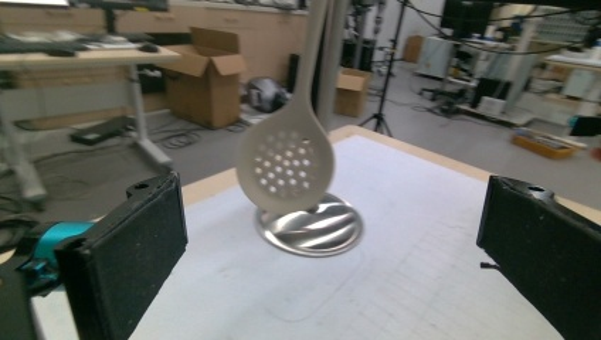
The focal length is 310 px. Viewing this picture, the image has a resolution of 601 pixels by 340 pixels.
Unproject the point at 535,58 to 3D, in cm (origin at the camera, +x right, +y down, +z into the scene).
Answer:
(242.5, -115.0, 315.7)

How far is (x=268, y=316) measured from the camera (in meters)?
0.289

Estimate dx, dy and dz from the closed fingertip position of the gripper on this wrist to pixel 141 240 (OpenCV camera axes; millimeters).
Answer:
(-45, 8, -45)

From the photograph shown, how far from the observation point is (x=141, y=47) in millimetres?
1411

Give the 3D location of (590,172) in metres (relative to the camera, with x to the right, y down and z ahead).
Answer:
(2.150, 0.017, 2.268)

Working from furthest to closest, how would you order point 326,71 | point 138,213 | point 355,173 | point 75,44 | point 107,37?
point 107,37
point 75,44
point 355,173
point 326,71
point 138,213

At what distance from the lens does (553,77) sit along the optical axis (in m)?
3.915

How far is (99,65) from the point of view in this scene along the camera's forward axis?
1.220m

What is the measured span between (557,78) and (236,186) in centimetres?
494.2

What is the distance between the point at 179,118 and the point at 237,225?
88.84 inches

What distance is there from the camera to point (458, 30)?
3.532 m

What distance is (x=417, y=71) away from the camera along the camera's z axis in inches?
189.52

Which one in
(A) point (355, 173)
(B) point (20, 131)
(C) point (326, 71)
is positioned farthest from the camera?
(B) point (20, 131)

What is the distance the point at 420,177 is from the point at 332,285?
12.58 inches

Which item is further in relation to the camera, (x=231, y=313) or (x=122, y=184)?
(x=122, y=184)

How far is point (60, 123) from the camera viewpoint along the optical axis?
2.041 m

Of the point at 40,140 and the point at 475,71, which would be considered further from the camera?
the point at 475,71

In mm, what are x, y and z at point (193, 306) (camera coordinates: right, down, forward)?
(-102, 130, 291)

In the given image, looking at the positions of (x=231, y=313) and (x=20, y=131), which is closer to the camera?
(x=231, y=313)

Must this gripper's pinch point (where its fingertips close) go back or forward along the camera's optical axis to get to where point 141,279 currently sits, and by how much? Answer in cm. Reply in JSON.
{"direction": "back", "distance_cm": 4.6}

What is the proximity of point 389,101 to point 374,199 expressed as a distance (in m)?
3.247

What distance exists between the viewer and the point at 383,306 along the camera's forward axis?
0.310 meters

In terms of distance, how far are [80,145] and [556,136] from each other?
3.757 meters

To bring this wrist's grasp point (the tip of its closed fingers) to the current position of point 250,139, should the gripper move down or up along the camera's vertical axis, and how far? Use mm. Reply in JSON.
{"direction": "up", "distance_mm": 39}

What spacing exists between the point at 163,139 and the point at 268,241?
6.333 ft

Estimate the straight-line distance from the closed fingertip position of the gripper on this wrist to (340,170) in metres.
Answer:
0.453

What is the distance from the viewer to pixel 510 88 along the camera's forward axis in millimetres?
3142
